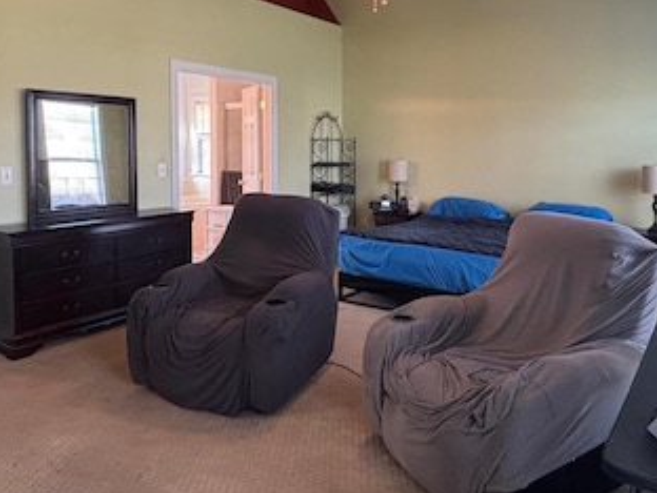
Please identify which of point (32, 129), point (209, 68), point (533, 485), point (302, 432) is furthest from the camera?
point (209, 68)

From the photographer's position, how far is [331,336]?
370 cm

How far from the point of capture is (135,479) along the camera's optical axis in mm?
2640

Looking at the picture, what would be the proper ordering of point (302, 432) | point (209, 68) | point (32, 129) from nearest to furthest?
point (302, 432), point (32, 129), point (209, 68)

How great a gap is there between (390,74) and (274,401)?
4588 mm

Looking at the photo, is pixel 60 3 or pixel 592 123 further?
pixel 592 123

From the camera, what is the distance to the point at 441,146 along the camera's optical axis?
21.2 ft

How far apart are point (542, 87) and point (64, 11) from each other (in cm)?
437

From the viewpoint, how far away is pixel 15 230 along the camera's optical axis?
13.3ft

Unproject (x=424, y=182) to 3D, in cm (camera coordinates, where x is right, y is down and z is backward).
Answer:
(109, -75, -661)

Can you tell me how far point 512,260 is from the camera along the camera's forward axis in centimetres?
300

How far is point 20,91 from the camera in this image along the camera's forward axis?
4176mm

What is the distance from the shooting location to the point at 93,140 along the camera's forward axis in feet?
15.3

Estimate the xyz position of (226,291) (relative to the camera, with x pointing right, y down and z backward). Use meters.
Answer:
(-0.63, 0.26, -3.81)

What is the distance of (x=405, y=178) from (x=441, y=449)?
4.51 meters

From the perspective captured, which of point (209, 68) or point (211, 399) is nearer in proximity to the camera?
point (211, 399)

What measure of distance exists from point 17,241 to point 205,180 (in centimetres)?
403

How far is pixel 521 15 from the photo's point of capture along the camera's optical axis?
18.8 feet

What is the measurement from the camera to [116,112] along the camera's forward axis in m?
4.76

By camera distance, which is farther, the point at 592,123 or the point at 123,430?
the point at 592,123

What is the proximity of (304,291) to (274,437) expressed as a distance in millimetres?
734

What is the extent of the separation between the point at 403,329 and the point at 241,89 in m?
5.22

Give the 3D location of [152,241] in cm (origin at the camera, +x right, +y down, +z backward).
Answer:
(-137, -7, -479)
